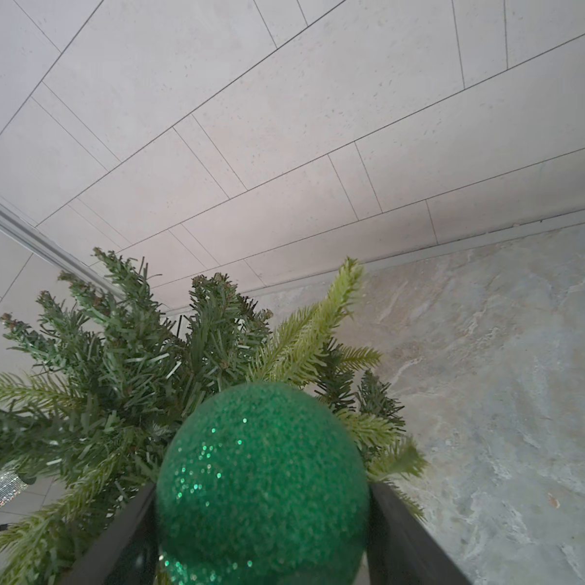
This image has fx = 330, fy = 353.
The green glitter ball - up or down from the gripper's centerline in the wrist image?
Answer:
up
